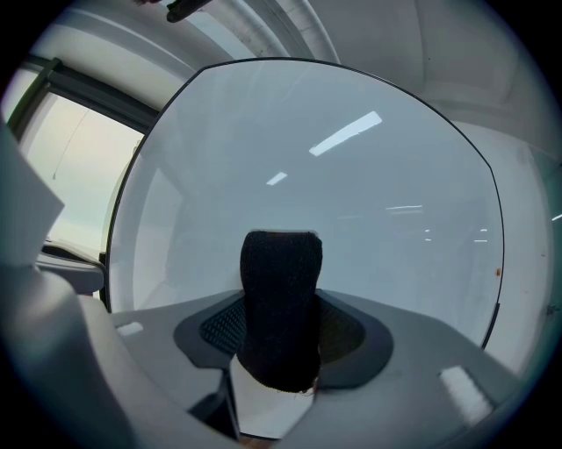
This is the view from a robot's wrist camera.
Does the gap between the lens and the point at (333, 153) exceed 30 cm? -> no
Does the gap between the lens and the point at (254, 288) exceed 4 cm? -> yes
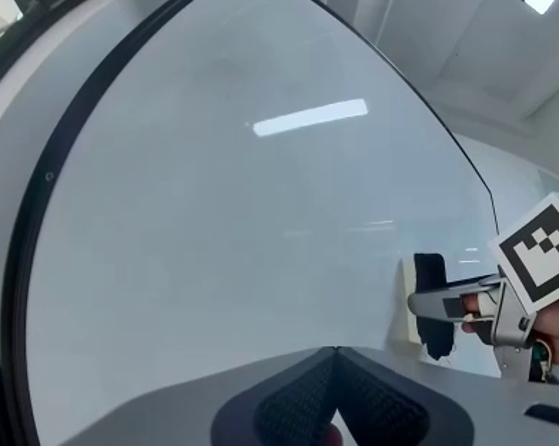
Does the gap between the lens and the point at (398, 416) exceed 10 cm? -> no
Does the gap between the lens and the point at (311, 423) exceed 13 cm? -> no
